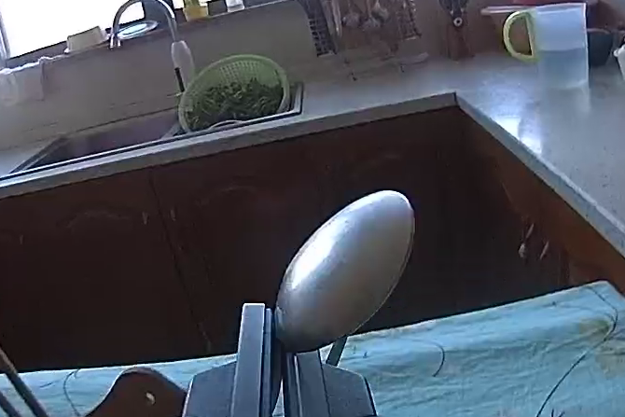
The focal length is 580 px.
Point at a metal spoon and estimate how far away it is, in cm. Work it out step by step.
Position in the image: (347, 266)
Edges: (285, 348), (404, 196)
Size in pixels = √((404 − 285)² + (348 − 196)²) = 193 px
True size ≈ 3.6 cm
Distance from the camera = focal length × true size / size in pixels = 580 × 3.6 / 193 = 10.8 cm
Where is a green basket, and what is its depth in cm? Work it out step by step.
Position in the image: (238, 76)
Edges: (180, 100), (288, 79)
Size in pixels = √((288 − 180)² + (100 − 79)²) = 110 px
True size ≈ 30.2 cm
Distance from the camera = focal length × true size / size in pixels = 580 × 30.2 / 110 = 159.2 cm
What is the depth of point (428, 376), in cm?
43.4
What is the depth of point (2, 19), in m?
1.96
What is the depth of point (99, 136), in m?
1.67
